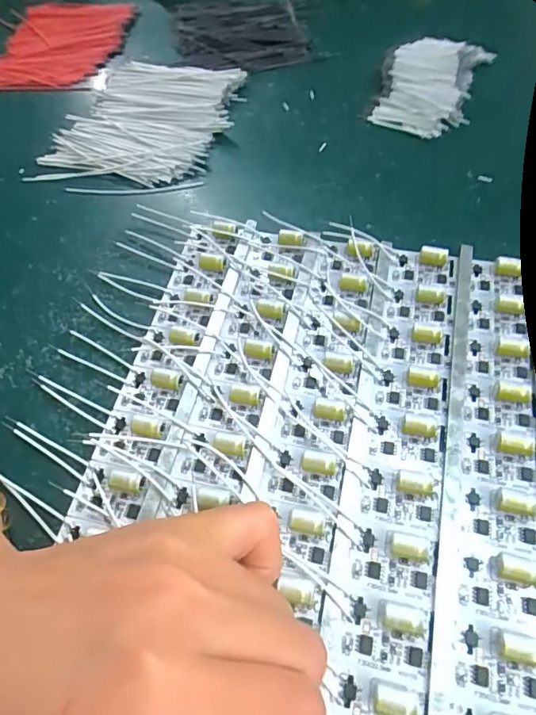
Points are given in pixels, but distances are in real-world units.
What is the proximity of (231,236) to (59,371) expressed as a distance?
0.107 m

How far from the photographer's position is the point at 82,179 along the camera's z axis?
0.937ft

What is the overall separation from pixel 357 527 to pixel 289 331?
8.9 cm

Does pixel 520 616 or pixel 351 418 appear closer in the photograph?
pixel 520 616

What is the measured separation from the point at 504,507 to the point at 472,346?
7.2 cm

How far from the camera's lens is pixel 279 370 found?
20.7 centimetres

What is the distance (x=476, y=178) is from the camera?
10.59 inches

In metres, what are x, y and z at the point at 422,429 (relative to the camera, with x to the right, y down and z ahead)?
(0.059, 0.028, 0.184)

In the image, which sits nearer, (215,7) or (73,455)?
(73,455)

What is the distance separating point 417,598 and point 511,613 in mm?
30

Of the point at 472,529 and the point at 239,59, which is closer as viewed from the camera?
the point at 472,529

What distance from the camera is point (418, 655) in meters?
0.151

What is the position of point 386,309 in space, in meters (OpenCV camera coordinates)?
(0.055, -0.022, 0.222)

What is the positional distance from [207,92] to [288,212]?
0.385ft

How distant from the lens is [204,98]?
0.308 m

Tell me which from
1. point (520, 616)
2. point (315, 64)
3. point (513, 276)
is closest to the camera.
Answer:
point (520, 616)

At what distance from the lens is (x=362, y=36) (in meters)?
0.349

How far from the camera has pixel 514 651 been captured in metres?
0.143

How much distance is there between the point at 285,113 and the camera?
0.314m

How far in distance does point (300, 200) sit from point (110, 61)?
21.0 centimetres

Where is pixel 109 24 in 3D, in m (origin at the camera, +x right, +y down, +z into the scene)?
(-0.123, -0.258, 0.370)

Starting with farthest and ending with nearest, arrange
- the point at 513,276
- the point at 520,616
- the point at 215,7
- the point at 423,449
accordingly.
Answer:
the point at 215,7
the point at 513,276
the point at 423,449
the point at 520,616

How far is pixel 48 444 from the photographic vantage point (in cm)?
19.5
